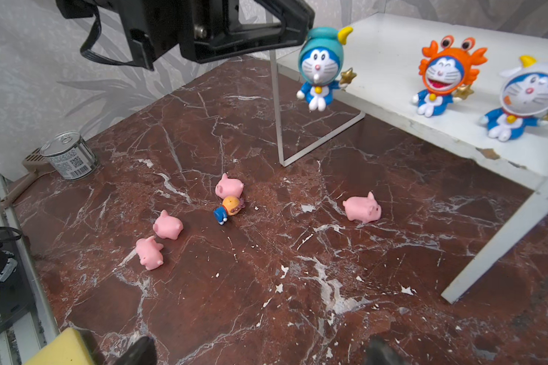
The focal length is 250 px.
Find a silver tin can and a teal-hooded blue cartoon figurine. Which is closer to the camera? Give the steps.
Silver tin can: at (69, 157), depth ~ 48.0 cm
Teal-hooded blue cartoon figurine: at (320, 69), depth ~ 15.8 cm
Depths: 15.8 < 48.0
Closer: teal-hooded blue cartoon figurine
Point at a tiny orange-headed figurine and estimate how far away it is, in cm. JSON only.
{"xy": [228, 209], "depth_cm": 37.1}
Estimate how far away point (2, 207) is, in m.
0.488
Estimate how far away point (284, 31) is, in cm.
15.3
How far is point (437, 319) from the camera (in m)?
0.258
